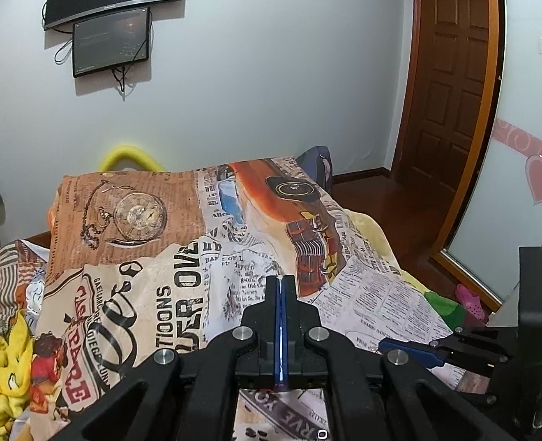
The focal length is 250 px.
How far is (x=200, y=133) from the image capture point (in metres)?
1.308

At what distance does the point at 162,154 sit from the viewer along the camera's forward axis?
1.268 meters

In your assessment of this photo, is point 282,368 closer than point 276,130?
Yes

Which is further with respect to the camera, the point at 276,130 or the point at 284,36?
the point at 276,130

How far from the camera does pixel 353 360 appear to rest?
6.4 centimetres

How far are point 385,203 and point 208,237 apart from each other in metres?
1.672

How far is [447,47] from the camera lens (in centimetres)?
116.6

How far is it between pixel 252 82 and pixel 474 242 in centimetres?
146.8

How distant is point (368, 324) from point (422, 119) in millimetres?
1924

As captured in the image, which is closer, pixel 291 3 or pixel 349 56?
pixel 291 3

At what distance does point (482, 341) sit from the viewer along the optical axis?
0.124m

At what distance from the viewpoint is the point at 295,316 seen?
8.7 cm

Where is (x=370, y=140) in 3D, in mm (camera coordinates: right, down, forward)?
(820, -671, 1918)

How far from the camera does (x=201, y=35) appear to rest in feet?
3.296

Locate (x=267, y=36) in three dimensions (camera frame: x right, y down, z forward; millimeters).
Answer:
(-30, -1028, 1143)

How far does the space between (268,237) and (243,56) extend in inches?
45.30

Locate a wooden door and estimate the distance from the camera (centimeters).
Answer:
(445,90), 133.8 centimeters

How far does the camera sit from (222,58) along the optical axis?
1127mm
